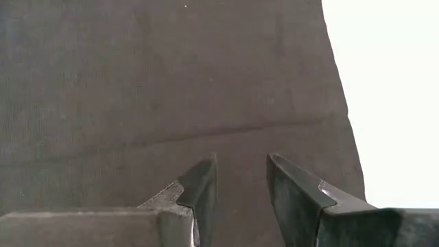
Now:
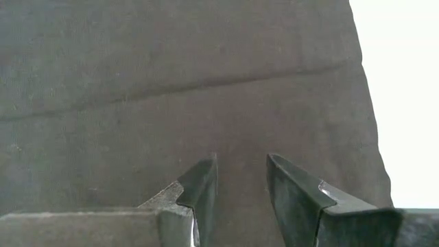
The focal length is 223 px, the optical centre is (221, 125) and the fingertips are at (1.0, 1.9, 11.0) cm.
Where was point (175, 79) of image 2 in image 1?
[175, 129]
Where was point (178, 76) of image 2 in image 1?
[177, 126]
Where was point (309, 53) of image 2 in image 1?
[299, 106]
